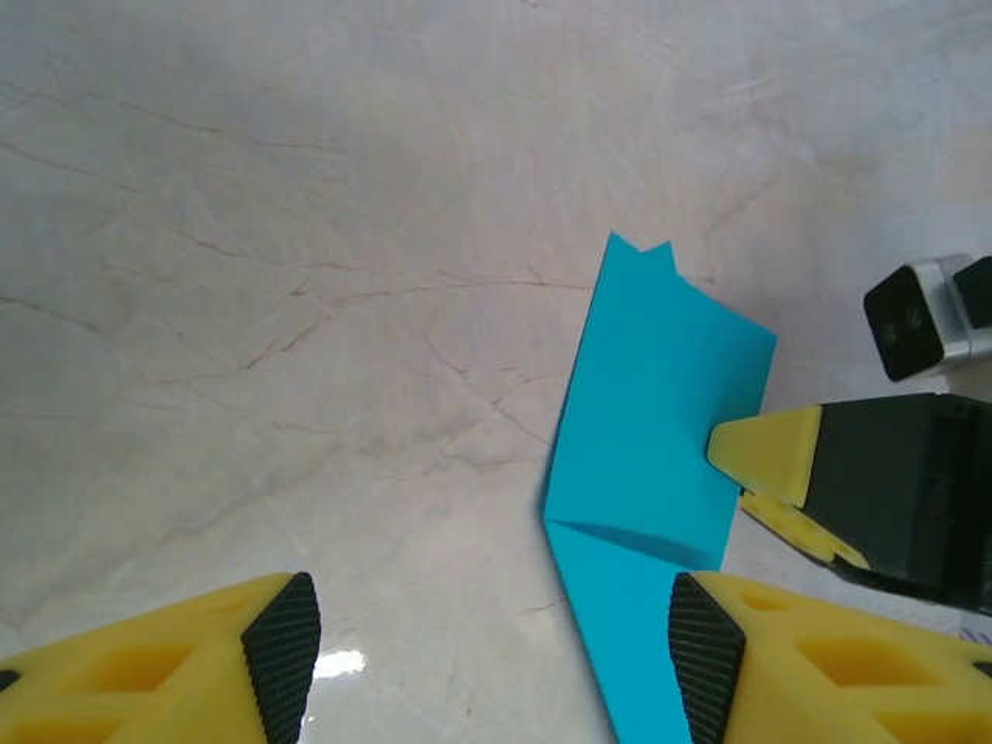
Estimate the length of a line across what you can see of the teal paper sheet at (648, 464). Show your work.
Actual size ~ 14.9 cm
Opposite edges: (600, 690), (688, 284)
Size in pixels = sqrt((688 - 600)**2 + (690 - 284)**2) = 415 px
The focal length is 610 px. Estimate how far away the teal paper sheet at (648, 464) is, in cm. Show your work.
Distance from the camera = focal length * actual size / size in pixels = 610 * 14.9 / 415 = 21.9 cm
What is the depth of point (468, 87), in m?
0.161
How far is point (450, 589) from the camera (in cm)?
16.4
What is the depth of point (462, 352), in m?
0.164
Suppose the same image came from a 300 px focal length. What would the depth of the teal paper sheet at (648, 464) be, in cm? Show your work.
Distance from the camera = focal length * actual size / size in pixels = 300 * 14.9 / 415 = 10.8 cm
